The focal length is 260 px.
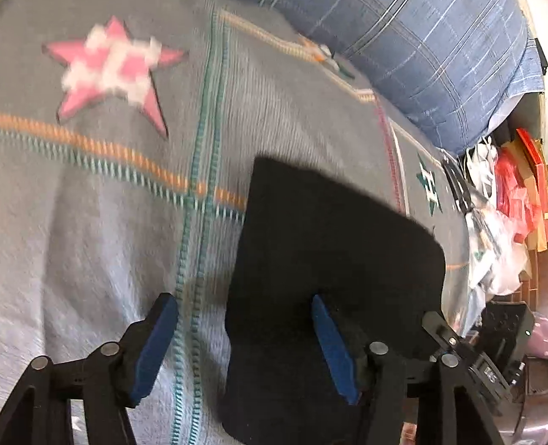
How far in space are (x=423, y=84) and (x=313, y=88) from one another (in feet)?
1.045

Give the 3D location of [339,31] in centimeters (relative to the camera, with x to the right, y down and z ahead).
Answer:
(10.5, -27.8, 29.8)

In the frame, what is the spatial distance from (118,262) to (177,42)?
15.5 cm

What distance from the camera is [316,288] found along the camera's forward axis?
143 millimetres

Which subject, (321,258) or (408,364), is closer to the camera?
(408,364)

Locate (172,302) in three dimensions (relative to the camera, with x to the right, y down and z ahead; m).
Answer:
(-0.044, 0.035, 0.104)

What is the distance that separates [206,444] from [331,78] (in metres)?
0.347

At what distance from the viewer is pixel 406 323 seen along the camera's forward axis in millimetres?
178

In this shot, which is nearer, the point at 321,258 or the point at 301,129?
the point at 321,258

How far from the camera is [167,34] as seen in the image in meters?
0.141

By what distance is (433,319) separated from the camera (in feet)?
0.635

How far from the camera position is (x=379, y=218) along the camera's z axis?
179mm

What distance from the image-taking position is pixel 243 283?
0.431 feet

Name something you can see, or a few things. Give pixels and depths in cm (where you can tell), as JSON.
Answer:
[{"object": "grey blanket", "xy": [46, 228], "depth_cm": 8.4}, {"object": "black pants", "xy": [325, 291]}]

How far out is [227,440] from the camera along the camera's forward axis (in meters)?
0.117

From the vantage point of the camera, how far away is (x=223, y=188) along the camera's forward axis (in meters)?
0.142

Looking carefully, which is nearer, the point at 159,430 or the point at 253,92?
the point at 159,430

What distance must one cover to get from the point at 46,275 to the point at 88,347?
0.127 feet
